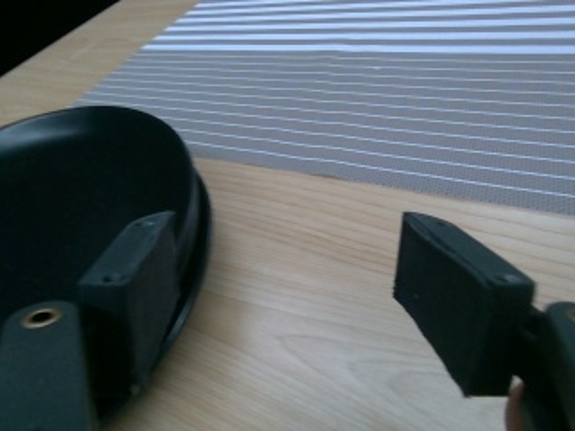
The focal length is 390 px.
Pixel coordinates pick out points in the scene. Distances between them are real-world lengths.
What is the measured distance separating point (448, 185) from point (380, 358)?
10.3cm

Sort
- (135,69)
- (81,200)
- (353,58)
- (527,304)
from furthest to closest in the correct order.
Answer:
(135,69)
(353,58)
(81,200)
(527,304)

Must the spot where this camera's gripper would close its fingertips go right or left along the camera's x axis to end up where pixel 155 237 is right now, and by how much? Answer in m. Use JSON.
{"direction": "left", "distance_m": 0.027}

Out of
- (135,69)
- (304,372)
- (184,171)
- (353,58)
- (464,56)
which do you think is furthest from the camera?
(135,69)

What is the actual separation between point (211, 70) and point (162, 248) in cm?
30.3

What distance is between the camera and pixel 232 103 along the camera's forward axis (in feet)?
0.999

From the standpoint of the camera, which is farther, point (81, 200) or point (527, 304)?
point (81, 200)

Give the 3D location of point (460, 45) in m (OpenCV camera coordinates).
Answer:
(0.131, -0.129, 0.308)

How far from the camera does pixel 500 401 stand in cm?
14.1

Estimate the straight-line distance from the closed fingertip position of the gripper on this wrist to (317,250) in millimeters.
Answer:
86

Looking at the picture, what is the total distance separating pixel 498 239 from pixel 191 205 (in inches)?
5.51

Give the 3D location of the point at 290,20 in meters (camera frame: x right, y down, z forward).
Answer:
(0.002, -0.198, 0.397)

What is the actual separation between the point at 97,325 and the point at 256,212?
0.157 m

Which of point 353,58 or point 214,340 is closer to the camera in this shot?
point 214,340

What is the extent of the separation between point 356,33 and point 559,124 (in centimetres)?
18.8

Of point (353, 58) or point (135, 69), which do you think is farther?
point (135, 69)

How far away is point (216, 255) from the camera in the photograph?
0.668 feet

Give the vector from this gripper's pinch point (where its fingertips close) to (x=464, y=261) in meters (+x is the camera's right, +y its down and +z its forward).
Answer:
(0.035, 0.002, -0.035)

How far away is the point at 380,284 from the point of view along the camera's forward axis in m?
0.179

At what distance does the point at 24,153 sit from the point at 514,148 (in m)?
0.297

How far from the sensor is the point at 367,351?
0.159 m

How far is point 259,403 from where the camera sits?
0.494 ft

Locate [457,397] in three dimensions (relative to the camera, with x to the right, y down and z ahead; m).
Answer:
(0.060, 0.065, 0.144)

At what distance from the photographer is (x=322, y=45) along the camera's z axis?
0.348 metres

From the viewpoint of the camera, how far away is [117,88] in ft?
1.178

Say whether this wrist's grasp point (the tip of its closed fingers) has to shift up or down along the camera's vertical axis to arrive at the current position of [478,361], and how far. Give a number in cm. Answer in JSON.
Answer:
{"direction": "down", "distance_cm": 2.0}

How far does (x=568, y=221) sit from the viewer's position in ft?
0.613
